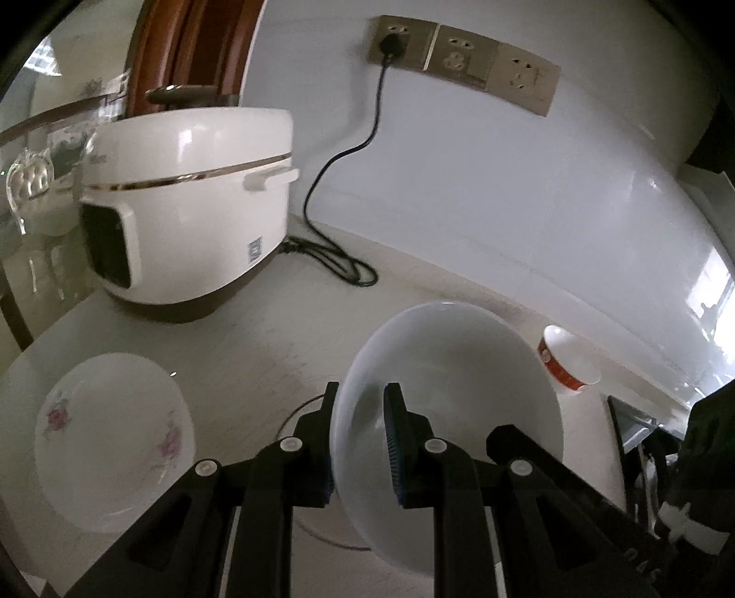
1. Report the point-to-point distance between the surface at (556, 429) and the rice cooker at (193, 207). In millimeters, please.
approx 296 millimeters
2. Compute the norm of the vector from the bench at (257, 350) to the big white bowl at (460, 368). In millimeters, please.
Close to 200 millimeters.
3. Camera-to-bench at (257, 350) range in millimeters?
It's about 271 millimeters away.
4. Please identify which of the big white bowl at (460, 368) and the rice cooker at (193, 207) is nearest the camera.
That would be the big white bowl.
